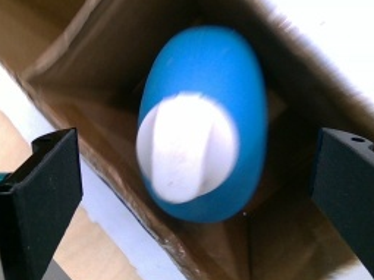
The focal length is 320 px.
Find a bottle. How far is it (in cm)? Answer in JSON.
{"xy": [224, 85], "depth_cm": 11.4}
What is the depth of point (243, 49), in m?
0.133
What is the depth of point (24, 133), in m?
0.348
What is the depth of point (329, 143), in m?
0.095
